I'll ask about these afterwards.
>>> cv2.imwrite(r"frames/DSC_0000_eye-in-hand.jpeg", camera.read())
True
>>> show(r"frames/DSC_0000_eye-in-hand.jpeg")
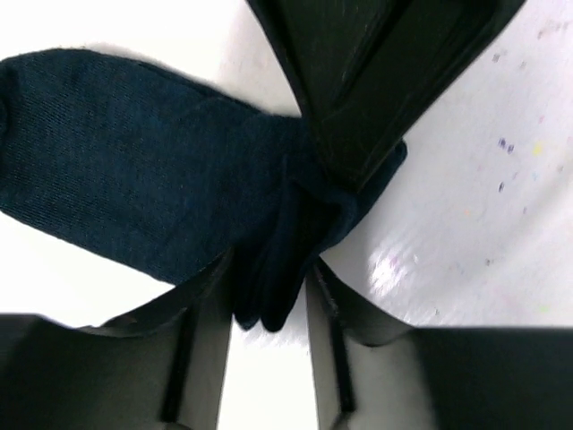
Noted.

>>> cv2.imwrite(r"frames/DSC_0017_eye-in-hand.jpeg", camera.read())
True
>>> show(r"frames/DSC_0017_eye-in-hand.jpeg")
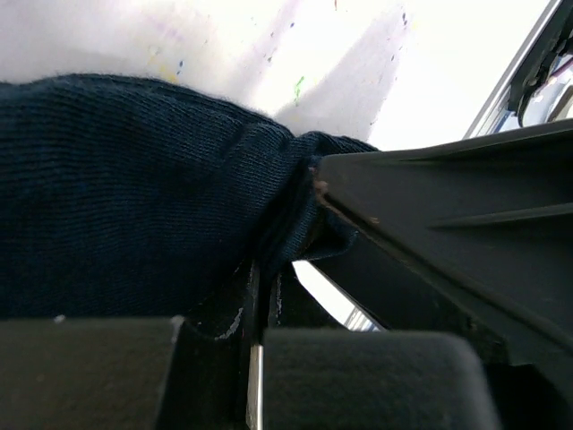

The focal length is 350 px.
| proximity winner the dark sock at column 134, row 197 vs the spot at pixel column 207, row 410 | the spot at pixel column 207, row 410 |
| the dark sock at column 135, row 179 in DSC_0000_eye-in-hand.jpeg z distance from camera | 15 cm |
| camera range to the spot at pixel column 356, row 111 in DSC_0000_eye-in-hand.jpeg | 11 cm |
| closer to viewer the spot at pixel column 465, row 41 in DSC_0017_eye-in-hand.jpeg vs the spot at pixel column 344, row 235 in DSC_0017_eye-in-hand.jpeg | the spot at pixel column 344, row 235 in DSC_0017_eye-in-hand.jpeg |
